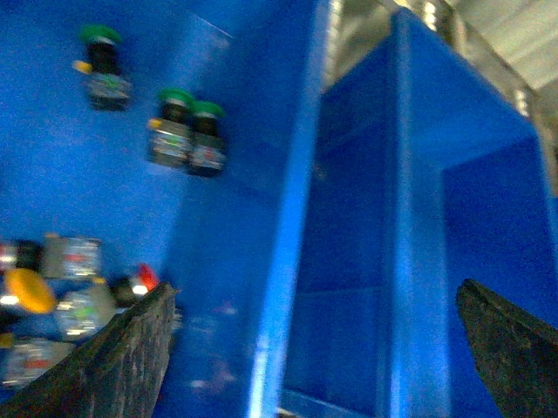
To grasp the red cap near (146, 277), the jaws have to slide left.
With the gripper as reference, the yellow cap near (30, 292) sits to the left.
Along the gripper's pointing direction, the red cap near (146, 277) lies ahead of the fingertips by 15.9 cm.
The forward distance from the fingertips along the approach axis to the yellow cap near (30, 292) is 10.8 cm.
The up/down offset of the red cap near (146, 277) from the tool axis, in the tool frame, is 13.2 cm down.
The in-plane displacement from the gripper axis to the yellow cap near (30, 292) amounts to 18.5 cm left and 10.2 cm down.
